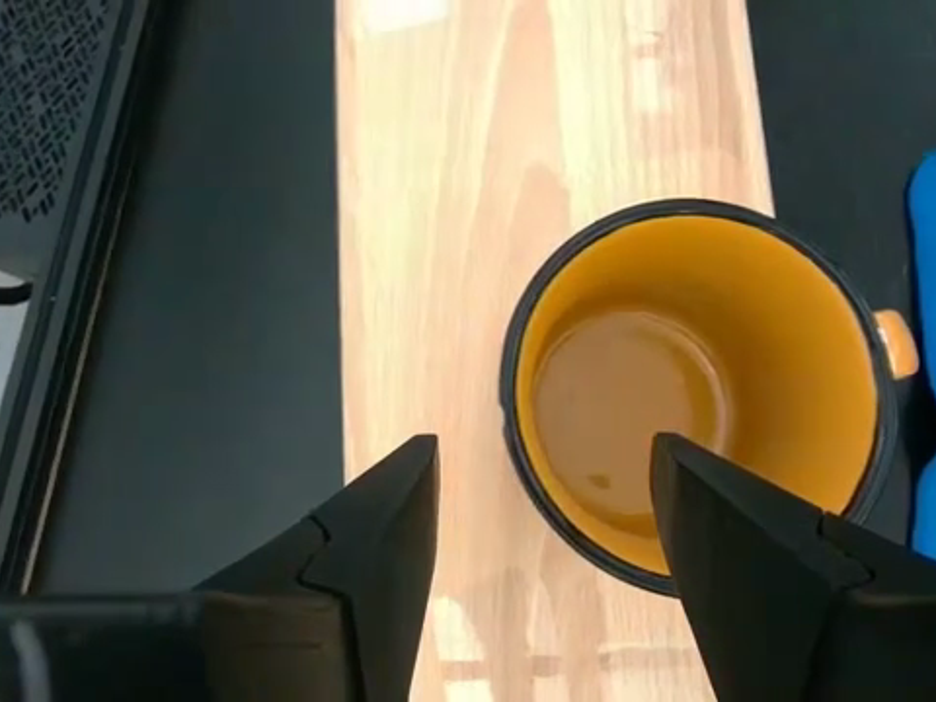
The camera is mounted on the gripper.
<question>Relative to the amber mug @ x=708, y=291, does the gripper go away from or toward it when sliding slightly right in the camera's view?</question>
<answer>toward</answer>
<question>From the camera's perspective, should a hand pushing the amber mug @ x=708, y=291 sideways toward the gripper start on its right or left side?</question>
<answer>right</answer>
